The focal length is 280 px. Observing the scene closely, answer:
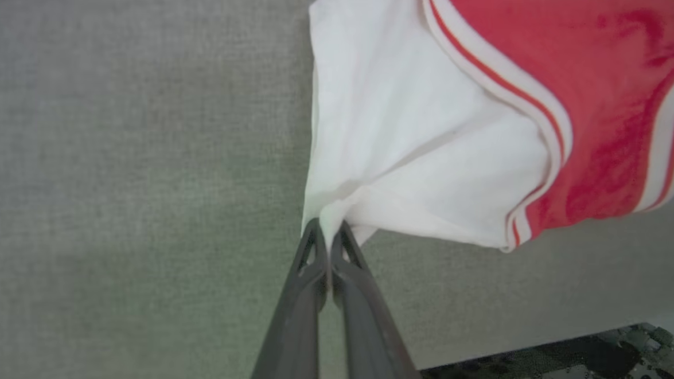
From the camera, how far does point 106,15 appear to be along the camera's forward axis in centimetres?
11.8

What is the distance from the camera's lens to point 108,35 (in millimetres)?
118

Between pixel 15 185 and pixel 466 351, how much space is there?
22.0 cm

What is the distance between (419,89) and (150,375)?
174 millimetres

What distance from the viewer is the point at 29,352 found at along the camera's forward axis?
0.373 feet

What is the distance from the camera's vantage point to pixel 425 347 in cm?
13.4

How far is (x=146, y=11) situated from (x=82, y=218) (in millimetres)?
96

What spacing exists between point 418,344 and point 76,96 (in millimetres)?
193

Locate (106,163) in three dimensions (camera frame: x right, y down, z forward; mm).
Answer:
(-100, -11, 116)

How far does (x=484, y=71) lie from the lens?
128 mm

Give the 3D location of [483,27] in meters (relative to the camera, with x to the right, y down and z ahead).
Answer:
(0.066, -0.073, 0.126)

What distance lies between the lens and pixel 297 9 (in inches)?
4.91

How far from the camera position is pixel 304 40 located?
124 mm

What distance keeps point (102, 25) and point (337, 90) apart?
0.364ft

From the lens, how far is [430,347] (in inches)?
5.28

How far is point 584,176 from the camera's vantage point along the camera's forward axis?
0.14 metres

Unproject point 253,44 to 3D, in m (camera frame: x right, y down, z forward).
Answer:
(-0.037, -0.065, 0.122)

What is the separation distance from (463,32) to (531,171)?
7.1 cm
